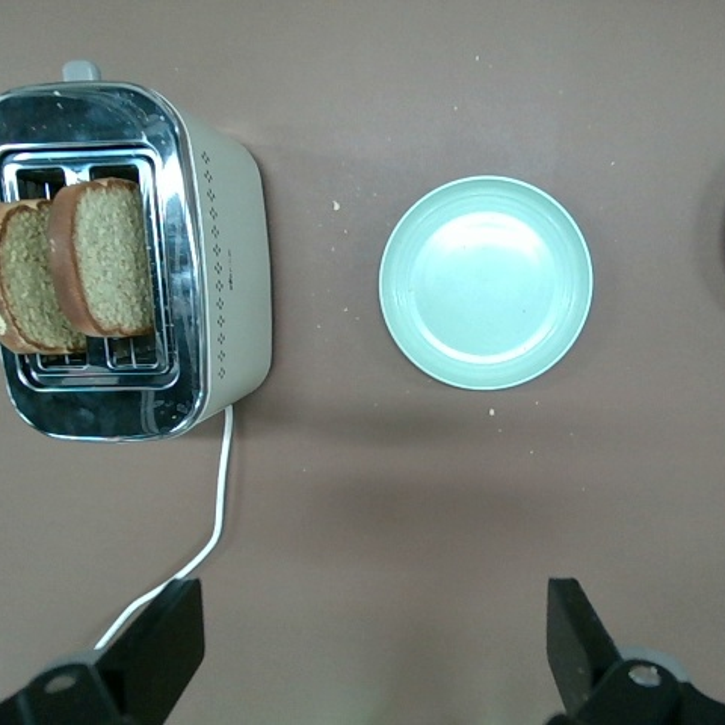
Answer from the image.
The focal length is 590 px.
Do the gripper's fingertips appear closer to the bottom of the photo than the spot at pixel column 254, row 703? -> No.
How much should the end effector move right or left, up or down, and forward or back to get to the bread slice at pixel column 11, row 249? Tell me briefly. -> The fingertips need to go 0.249m to the left, 0.120m up and 0.219m forward.
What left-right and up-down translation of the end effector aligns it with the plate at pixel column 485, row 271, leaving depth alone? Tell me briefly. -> Shift 0.078m to the right and 0.121m up.
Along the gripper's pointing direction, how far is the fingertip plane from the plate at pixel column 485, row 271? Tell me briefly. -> Estimated 0.411m.
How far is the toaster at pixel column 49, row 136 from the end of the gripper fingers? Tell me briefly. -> Distance is 0.393m.
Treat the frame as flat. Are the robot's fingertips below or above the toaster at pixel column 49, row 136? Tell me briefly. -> The robot's fingertips appear below the toaster at pixel column 49, row 136 in the frame.
